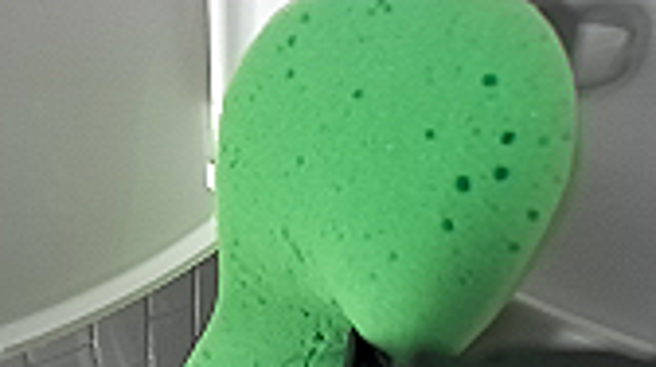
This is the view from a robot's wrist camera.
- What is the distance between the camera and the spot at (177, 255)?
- 23.6 centimeters.
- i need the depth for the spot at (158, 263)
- 23.5 centimeters.
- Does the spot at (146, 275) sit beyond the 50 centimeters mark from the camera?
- No.
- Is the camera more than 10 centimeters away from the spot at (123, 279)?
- Yes.
